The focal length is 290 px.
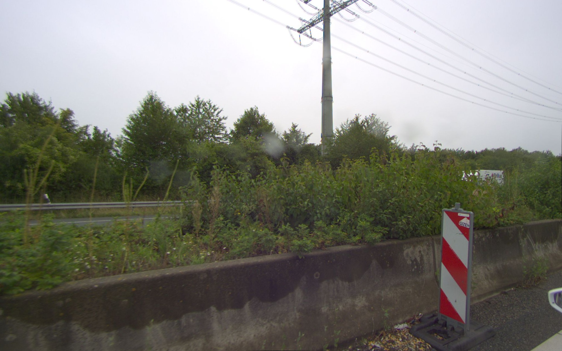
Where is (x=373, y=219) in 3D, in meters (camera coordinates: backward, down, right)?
(-3.47, 0.48, 1.09)

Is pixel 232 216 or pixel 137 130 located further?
pixel 137 130

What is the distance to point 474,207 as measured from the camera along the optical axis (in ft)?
12.4

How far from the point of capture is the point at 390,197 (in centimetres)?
386

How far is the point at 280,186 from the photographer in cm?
362

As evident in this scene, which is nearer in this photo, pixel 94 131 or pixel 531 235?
pixel 531 235

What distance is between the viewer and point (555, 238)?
5.48 m

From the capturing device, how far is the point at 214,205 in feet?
13.2

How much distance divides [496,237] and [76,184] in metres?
23.1

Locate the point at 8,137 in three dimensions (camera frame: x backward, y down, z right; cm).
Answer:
(-1767, -236, -1685)

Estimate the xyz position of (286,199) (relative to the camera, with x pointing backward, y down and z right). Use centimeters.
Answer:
(-356, 26, 4)

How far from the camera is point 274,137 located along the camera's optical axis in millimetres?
34164

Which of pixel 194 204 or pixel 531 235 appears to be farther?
pixel 531 235

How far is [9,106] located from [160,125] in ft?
45.7

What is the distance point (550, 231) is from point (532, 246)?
1.00 metres

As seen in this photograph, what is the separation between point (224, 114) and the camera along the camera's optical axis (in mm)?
32999

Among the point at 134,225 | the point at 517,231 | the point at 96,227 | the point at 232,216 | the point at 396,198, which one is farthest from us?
the point at 134,225

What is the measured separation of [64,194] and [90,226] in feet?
35.5

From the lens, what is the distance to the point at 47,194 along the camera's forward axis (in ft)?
59.5

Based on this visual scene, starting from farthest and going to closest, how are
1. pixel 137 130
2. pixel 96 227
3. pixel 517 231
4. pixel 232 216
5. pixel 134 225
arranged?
pixel 137 130 > pixel 134 225 > pixel 96 227 > pixel 517 231 > pixel 232 216

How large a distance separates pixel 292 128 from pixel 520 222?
3290 centimetres

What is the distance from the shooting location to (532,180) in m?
6.86

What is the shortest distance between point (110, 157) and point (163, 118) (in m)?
4.66
